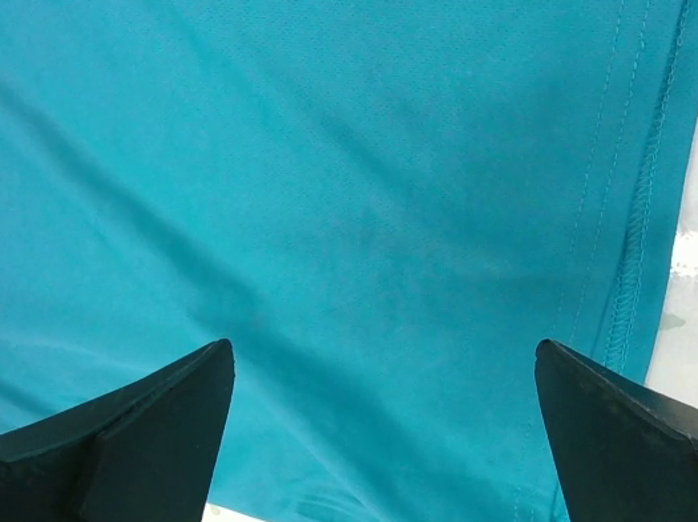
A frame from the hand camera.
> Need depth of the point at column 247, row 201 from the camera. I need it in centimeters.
About 24 centimeters
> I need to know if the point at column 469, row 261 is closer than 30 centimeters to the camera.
Yep
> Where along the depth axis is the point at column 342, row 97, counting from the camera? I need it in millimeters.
About 206 millimeters
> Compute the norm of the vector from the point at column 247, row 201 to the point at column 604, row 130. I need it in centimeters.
About 15 centimeters
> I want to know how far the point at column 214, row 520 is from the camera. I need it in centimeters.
About 31 centimeters
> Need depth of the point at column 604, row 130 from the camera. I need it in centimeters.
About 18 centimeters
